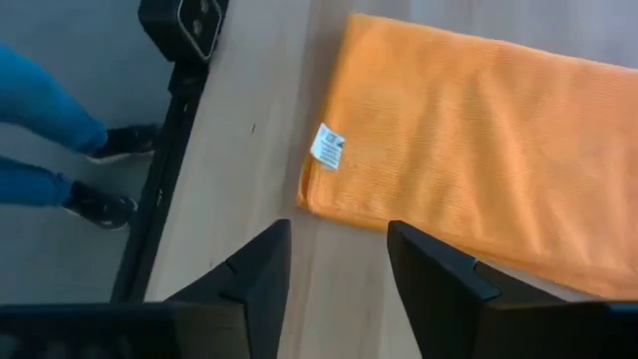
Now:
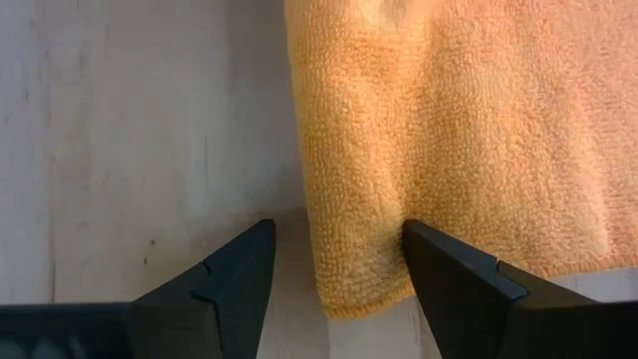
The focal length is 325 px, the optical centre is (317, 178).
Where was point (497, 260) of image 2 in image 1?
on the gripper
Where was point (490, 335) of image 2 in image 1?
on the gripper
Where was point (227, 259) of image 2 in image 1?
on the gripper
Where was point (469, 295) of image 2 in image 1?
on the gripper
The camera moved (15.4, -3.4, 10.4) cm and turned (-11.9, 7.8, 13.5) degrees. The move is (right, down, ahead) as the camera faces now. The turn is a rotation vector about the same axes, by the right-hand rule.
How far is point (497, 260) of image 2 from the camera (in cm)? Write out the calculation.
Same point in image 1: it moves with the camera, so can't triangulate
Depth: about 7.8 cm
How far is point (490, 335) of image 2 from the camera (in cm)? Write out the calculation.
Same point in image 1: it moves with the camera, so can't triangulate
Depth: about 6.5 cm
